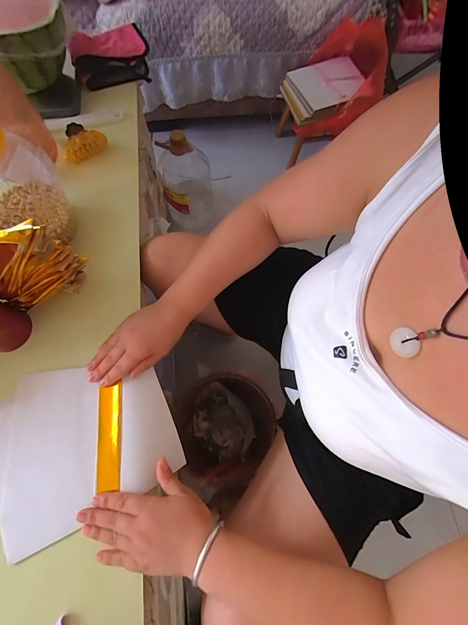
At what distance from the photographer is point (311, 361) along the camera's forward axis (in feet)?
1.115

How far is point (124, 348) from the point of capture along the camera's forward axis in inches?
15.66

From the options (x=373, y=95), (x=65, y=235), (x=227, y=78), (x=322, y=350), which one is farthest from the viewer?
(x=227, y=78)

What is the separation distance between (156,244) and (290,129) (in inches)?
41.75

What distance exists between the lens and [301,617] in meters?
0.272

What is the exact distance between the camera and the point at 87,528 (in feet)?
1.179

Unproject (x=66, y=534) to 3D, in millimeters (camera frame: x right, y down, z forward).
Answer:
(-213, 283, 364)

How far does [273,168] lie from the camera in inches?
47.09

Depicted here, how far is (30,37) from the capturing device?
1.511 feet

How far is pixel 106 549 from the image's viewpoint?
35.1cm

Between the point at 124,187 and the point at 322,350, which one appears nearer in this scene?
the point at 322,350

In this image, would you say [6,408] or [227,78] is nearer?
[6,408]

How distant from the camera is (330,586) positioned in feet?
0.955

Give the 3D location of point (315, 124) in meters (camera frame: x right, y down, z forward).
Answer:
(0.271, -0.618, 0.941)

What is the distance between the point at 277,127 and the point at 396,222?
121.4 cm

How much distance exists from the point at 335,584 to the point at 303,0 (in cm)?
138.8

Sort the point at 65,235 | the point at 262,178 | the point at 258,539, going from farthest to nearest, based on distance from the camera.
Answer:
the point at 262,178
the point at 65,235
the point at 258,539

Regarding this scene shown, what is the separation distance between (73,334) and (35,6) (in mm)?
565

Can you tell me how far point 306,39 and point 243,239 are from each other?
0.981 metres

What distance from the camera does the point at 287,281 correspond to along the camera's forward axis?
1.935 feet

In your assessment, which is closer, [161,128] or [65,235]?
[65,235]

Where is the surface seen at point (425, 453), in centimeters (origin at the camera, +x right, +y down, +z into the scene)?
(15.3, 11.3, 22.8)

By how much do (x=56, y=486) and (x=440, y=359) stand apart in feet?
1.543
